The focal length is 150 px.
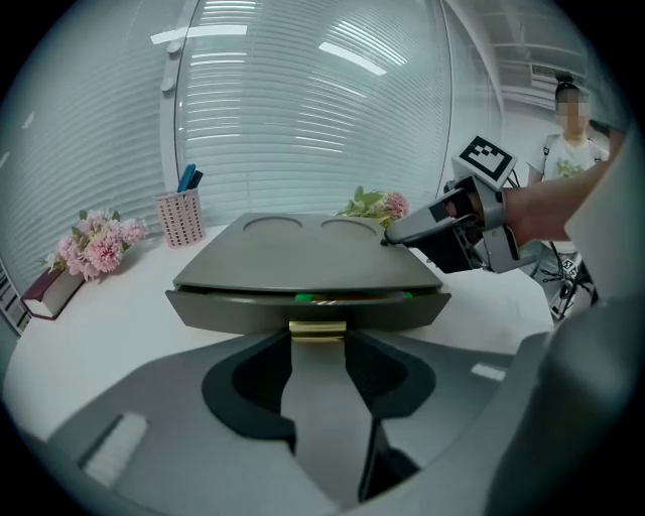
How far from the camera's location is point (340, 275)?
0.116m

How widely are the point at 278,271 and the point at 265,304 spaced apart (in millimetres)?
28

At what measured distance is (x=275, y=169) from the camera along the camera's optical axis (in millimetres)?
346

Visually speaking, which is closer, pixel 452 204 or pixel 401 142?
pixel 452 204

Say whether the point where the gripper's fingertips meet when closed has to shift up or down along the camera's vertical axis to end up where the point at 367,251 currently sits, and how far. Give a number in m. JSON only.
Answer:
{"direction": "up", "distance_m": 0.057}

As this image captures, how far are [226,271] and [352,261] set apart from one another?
4.10 inches

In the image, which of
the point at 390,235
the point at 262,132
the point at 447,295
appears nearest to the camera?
the point at 447,295

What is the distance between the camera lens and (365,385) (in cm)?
7.0

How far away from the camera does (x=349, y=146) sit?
391 mm

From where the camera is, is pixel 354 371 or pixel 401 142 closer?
pixel 354 371

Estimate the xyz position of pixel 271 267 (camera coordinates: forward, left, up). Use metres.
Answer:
(0.116, 0.039, -0.010)

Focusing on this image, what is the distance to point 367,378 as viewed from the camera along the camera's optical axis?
0.227 feet

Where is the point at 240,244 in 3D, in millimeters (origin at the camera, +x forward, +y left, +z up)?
(136, 78, 10)

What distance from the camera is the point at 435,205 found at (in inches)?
5.22

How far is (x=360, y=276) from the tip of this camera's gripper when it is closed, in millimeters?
43

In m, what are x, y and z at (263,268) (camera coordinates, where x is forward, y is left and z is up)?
(0.114, 0.045, -0.010)

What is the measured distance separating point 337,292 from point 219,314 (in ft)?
0.304

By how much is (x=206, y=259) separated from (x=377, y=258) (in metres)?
0.155

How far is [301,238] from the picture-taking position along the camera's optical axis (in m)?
0.152

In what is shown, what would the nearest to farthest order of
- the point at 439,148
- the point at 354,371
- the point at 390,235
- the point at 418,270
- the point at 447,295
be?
the point at 354,371
the point at 447,295
the point at 418,270
the point at 390,235
the point at 439,148

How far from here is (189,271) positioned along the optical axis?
0.104m

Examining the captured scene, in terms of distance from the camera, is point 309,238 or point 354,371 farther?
point 309,238

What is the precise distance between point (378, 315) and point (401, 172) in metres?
0.630

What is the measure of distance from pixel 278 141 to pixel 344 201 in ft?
0.873

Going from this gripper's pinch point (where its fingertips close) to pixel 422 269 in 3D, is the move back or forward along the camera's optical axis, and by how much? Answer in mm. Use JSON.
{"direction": "forward", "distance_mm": 20}

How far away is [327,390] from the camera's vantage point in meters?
0.087

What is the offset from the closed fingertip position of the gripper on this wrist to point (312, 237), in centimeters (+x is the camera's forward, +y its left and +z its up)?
(4.5, 1.7, 7.2)
